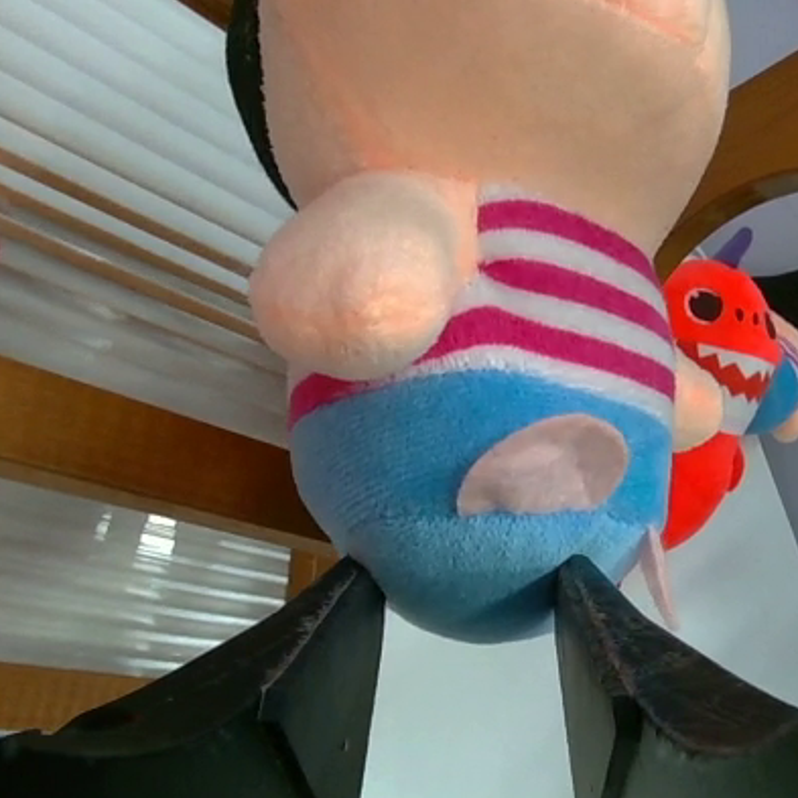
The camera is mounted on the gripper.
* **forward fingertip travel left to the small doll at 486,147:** 2.8 cm
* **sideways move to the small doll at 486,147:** right by 0.4 cm
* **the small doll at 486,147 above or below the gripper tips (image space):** above
